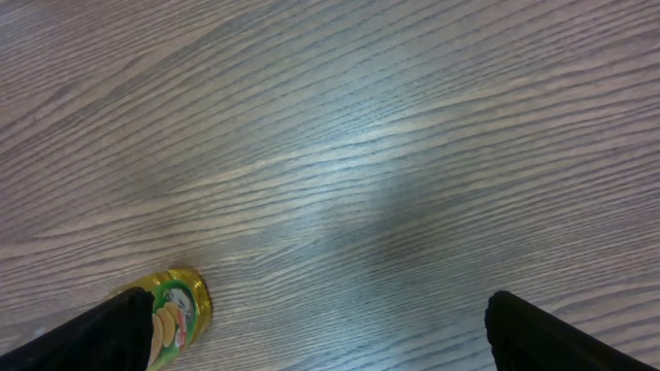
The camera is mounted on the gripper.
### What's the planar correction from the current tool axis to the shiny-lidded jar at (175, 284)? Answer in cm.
Move 11.8 centimeters left and 10.6 centimeters down.

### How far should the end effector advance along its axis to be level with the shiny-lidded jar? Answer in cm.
I'd say 12.9 centimeters.

